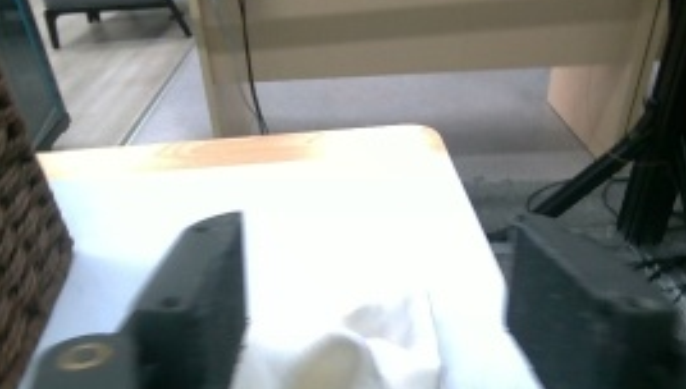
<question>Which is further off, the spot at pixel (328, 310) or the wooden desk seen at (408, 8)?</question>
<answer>wooden desk seen at (408, 8)</answer>
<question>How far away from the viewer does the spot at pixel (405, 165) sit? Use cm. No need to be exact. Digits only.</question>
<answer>37</answer>
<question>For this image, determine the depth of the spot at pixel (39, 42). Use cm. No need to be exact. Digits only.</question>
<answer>194</answer>
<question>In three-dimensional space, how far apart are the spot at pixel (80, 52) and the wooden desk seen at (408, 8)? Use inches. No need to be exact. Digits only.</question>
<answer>93</answer>
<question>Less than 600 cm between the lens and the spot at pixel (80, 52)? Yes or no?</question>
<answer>Yes</answer>
